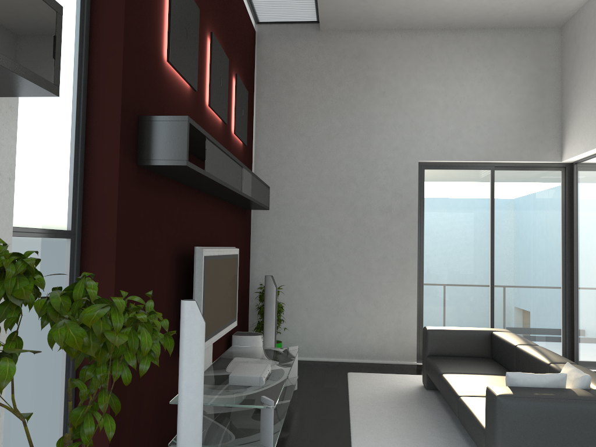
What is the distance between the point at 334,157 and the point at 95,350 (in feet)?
20.3

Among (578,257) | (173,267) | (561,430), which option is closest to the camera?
(561,430)

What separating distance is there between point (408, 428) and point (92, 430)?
365 centimetres

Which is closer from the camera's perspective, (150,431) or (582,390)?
(582,390)

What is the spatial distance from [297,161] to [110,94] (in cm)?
431

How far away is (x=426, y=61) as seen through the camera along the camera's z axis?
22.9 ft

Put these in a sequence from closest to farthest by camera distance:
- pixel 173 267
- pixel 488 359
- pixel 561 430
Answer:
pixel 561 430, pixel 173 267, pixel 488 359

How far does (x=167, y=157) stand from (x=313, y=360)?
451 centimetres

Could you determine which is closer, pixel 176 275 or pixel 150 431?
pixel 150 431

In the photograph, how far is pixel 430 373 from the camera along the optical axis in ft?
16.8

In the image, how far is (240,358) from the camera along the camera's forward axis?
4.98m

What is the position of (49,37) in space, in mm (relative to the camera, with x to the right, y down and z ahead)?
(-783, -585, 1625)

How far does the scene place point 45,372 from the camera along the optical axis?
255 cm

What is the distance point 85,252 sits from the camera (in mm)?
2843

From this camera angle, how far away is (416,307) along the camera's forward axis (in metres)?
6.84

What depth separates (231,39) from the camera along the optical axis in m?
5.67

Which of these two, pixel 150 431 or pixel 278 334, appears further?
pixel 278 334

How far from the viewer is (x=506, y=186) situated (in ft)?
22.8

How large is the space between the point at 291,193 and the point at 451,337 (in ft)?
9.28

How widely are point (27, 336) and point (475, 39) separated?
6558 mm

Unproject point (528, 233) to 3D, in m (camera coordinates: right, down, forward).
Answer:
(3.08, 0.14, 6.89)

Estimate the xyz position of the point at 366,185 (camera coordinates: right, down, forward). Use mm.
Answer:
(923, -507, 6968)

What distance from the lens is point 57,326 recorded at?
1005mm
